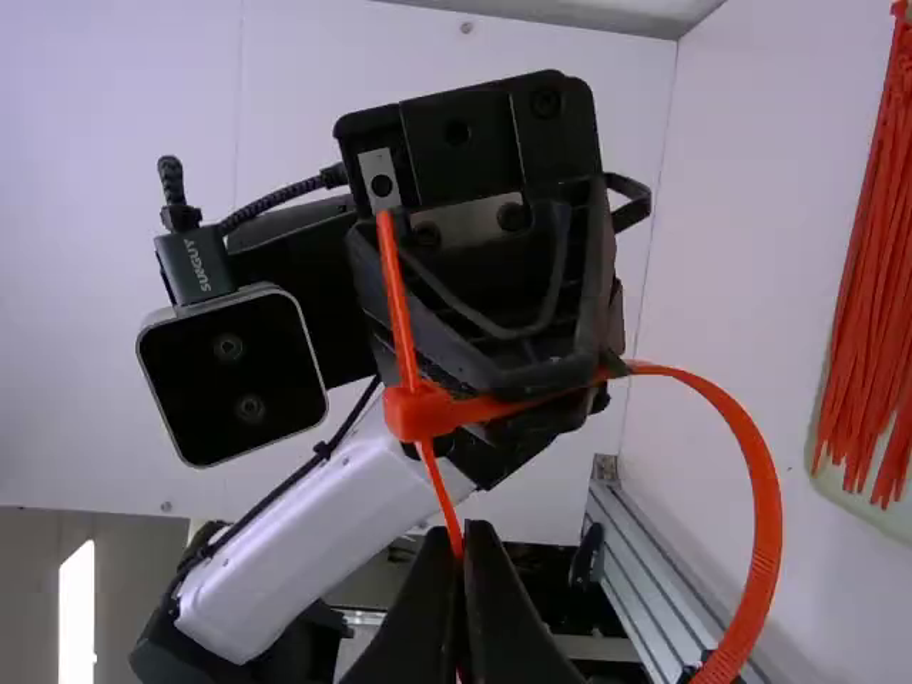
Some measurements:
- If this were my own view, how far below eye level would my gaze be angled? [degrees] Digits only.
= 5
